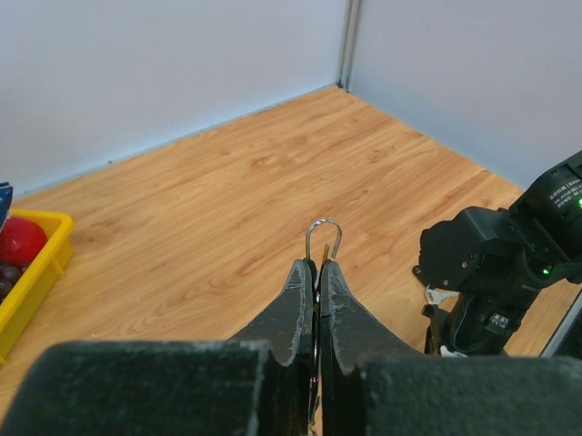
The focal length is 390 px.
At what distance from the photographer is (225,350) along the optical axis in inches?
1.39

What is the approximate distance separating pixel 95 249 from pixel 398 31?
0.769m

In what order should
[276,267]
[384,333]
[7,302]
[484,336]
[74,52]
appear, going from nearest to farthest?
[384,333] < [484,336] < [7,302] < [276,267] < [74,52]

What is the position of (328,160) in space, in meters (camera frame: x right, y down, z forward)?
(0.076, -0.114, 0.778)

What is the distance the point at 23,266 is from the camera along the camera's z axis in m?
0.495

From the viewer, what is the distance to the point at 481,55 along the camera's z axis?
2.507 feet

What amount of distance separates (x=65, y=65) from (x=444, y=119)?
0.748 metres

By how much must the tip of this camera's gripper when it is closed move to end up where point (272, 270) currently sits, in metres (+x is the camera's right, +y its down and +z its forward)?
(-0.036, 0.057, 0.426)

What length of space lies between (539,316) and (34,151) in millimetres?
816

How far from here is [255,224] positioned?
2.098ft

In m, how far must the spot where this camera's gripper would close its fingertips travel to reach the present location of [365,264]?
0.454

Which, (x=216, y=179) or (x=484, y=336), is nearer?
(x=484, y=336)

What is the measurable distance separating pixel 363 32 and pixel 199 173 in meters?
0.560

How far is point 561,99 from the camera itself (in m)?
0.686

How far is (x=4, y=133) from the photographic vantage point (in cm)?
61.7

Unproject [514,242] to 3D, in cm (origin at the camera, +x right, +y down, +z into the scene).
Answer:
(16.7, 1.8, 28.0)

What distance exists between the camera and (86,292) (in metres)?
0.533

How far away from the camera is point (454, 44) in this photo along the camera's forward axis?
79.8 centimetres

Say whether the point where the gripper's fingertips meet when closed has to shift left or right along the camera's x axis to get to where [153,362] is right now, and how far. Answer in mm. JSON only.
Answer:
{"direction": "left", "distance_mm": 22}

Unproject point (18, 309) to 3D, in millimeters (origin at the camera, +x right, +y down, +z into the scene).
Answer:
(-310, 105, 468)

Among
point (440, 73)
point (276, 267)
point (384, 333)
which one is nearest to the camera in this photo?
point (384, 333)

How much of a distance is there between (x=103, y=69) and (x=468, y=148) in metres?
0.746

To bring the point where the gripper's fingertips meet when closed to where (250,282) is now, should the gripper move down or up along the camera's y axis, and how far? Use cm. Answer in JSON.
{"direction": "down", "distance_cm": 7.2}

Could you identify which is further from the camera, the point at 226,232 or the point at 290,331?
the point at 226,232

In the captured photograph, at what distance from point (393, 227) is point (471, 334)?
32.1cm

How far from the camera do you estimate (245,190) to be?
69.9 cm

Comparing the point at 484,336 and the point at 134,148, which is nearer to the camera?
the point at 484,336
